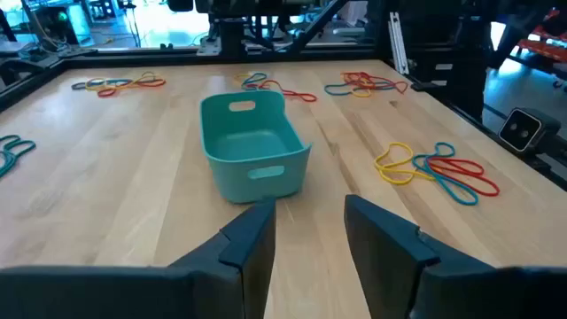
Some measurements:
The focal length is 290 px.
[request] Estimate how far pixel column 33, row 180 lies from pixel column 244, row 121 in the physical scene.
[reply] about 0.245 m
[request] Which one is farther, camera-wise: pixel column 398, row 101 or pixel column 41, row 148?
[reply] pixel column 398, row 101
[request] Which is further off, pixel column 26, row 89 or pixel column 33, row 180?
[reply] pixel column 26, row 89
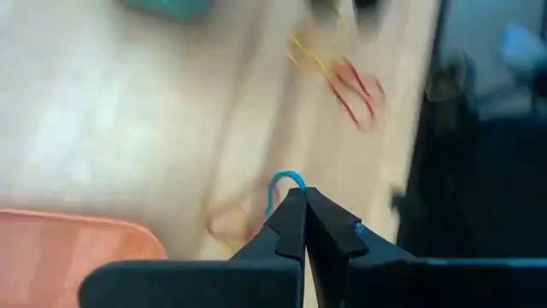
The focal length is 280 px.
[request] Estimate how far pixel column 82, row 265 lies from pixel column 245, row 14 in the physical scene.
[reply] about 0.271 m
[request] Which one is farther, camera-wise: pixel column 318, row 29 or pixel column 336, row 226?
[reply] pixel column 318, row 29
[request] Which is further off, pixel column 146, row 113 or pixel column 245, row 14?
[reply] pixel column 245, row 14
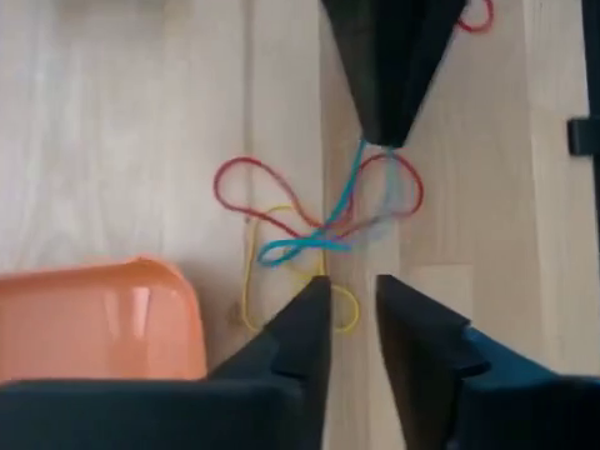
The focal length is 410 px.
[request] Estimate how far pixel column 48, row 106 lies from pixel column 316, row 403 in the physical scene.
[reply] about 0.243 m
[request] Which one is farther, camera-wise: pixel column 98, row 263 or pixel column 438, row 418?
[reply] pixel column 98, row 263
[request] Which is further off, pixel column 45, row 99 or pixel column 316, row 403?
[reply] pixel column 45, row 99
